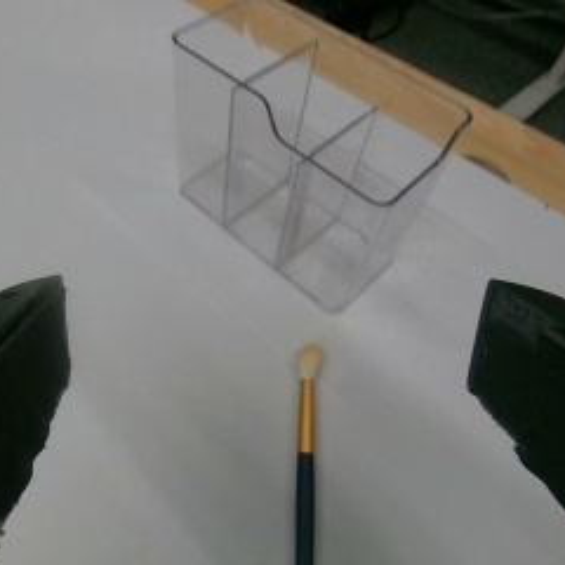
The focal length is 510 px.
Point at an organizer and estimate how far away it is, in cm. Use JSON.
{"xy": [311, 170], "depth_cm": 21.5}
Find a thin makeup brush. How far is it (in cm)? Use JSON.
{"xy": [311, 354], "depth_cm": 25.8}
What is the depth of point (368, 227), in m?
0.21
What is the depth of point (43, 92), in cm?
37.0
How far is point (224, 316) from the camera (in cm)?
27.1
